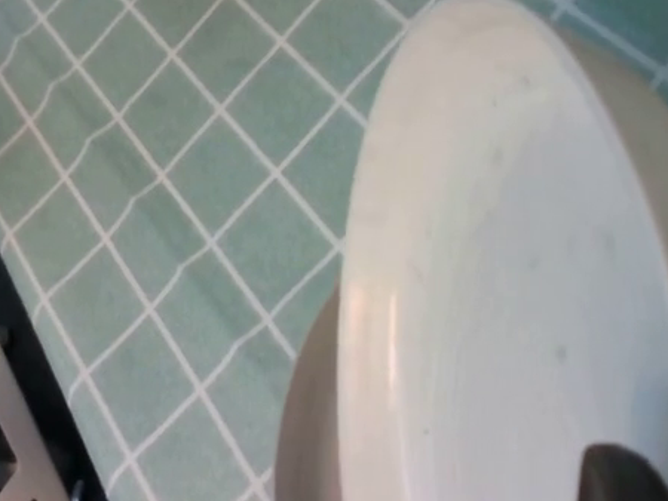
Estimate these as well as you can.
[request] Is the distance from the camera to the surface at x=659, y=28 greater than the distance to the surface at x=51, y=83?
[reply] no
[request] Tell me the distance between the camera and the surface at x=131, y=455. Roughly is fine.
[reply] about 360 mm
[request] depth of the surface at x=208, y=65
Roughly is fine.
[reply] about 407 mm
